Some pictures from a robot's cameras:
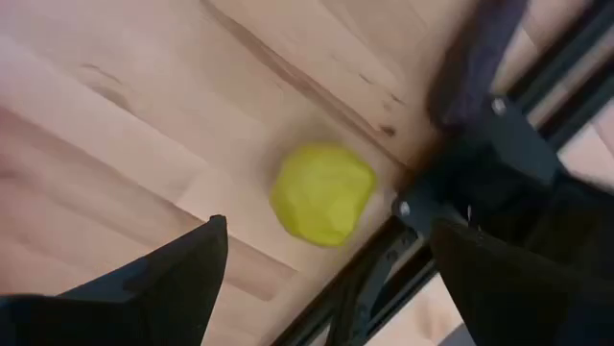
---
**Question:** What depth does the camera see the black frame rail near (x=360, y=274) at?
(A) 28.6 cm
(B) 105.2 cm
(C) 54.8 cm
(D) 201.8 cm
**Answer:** A

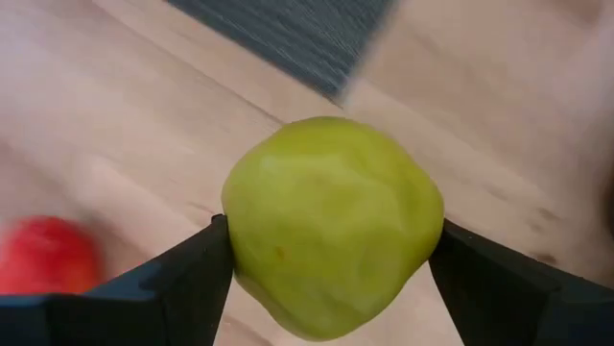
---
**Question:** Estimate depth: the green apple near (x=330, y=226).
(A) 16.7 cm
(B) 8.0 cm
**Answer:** B

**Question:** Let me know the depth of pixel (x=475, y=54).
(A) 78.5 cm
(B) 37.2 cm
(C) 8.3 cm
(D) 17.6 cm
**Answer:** D

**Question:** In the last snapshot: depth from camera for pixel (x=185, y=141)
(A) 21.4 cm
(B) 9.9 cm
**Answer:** A

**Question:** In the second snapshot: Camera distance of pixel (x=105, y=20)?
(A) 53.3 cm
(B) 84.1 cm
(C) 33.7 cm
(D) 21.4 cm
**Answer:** D

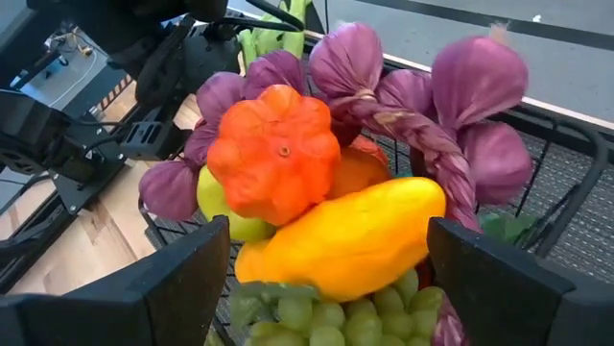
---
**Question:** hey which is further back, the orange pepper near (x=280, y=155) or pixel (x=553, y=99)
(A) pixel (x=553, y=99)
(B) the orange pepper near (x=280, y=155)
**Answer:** A

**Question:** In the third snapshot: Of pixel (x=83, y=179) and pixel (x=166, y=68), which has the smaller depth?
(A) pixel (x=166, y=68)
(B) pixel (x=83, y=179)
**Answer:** A

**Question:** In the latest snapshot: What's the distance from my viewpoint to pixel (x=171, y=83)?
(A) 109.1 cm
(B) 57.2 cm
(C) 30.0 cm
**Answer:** C

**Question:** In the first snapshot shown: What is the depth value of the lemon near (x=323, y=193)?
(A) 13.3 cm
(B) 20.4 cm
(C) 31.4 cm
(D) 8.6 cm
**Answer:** B

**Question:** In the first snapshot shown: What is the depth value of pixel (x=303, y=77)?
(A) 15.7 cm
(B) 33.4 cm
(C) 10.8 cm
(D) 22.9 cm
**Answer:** D

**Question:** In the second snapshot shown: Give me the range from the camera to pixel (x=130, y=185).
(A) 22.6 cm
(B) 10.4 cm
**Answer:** A

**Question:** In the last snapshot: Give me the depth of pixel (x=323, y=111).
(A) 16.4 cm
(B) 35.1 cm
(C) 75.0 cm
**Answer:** A

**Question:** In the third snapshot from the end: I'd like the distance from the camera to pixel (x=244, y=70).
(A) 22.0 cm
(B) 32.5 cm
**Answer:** A

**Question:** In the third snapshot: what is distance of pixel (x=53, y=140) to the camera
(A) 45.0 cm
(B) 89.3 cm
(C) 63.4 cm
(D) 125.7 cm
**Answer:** A

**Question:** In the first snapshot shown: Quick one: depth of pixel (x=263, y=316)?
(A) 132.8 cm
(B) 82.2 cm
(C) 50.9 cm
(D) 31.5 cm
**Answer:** D

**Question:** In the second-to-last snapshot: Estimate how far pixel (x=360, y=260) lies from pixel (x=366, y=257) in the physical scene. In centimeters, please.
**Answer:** 0.2 cm.

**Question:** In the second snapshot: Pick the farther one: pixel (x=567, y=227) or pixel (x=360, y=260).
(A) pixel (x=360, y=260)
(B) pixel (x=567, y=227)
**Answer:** B

